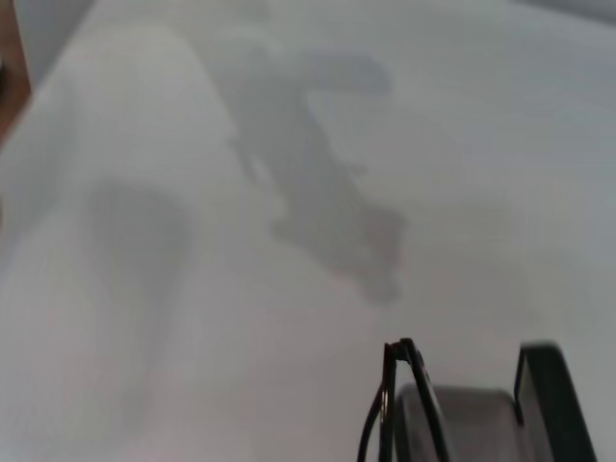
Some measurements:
**From where the camera stands, is the spot at pixel (110,300) or the spot at pixel (132,148) closer?**
spot at pixel (110,300)

**depth of the spot at pixel (214,115)
Measure in meters.**
0.428

**Which is closest to the camera between the spot at pixel (146,39) and the spot at pixel (176,259)?**
spot at pixel (176,259)

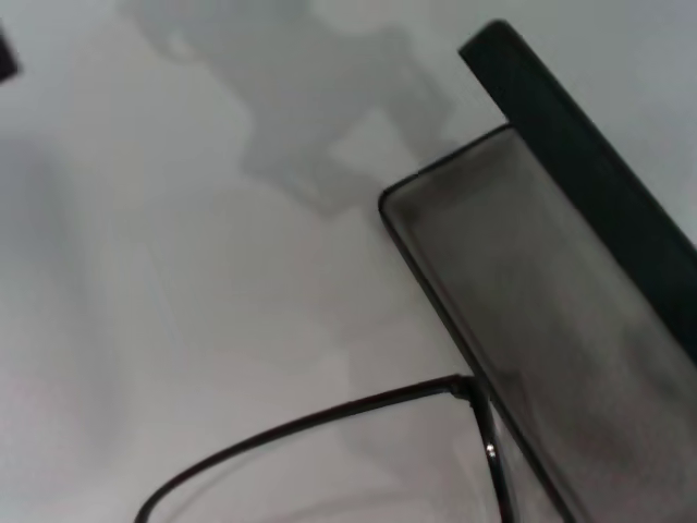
**From where the camera stands, is the spot at pixel (73,99) or the spot at pixel (395,347) closer?**
spot at pixel (395,347)

**depth of the spot at pixel (396,425)
Measure in meters.**
0.244

**Which is closest to the camera between the spot at pixel (149,481) and the spot at pixel (171,180)?**
spot at pixel (149,481)

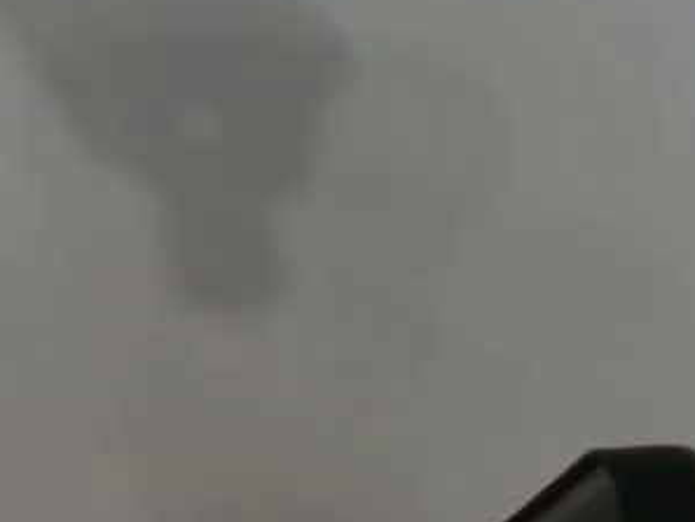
**From where the camera stands, is the spot at pixel (40,380) or the spot at pixel (207,3) closer?**
spot at pixel (40,380)

**depth of the spot at pixel (281,284)
Measure in meters.**
0.270

**Which is closest to the camera between the spot at pixel (176,150) and the spot at pixel (24,471)?**
spot at pixel (24,471)

